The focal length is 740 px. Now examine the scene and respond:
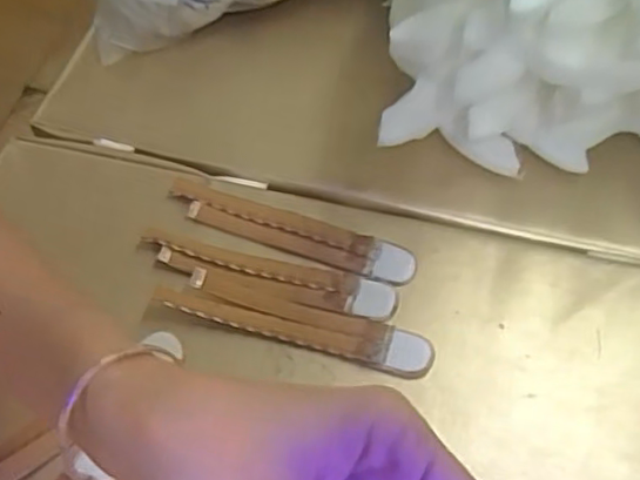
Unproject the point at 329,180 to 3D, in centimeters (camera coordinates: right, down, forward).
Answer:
(0.5, -3.7, 47.8)

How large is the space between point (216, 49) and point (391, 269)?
222 mm

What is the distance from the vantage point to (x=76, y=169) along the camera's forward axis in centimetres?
47.4

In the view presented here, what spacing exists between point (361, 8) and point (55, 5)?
1.231 metres

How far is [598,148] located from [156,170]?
0.926ft

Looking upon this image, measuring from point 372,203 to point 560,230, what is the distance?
11.5cm

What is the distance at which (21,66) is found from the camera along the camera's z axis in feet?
5.169

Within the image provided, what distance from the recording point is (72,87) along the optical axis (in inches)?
20.18

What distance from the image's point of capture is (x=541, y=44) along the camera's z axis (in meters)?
0.413

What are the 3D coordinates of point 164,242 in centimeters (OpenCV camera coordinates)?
(-9.2, 0.2, 43.3)

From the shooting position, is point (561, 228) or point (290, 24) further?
point (290, 24)

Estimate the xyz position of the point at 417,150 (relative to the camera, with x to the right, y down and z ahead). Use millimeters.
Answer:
(62, -57, 485)

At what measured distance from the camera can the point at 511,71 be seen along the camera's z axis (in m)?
0.429

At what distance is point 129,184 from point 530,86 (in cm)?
24.9

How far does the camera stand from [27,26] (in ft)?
5.200

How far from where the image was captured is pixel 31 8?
5.226 ft

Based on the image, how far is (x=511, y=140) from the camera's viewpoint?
0.465 meters

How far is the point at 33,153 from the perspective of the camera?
1.572 feet

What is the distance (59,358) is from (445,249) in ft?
0.836
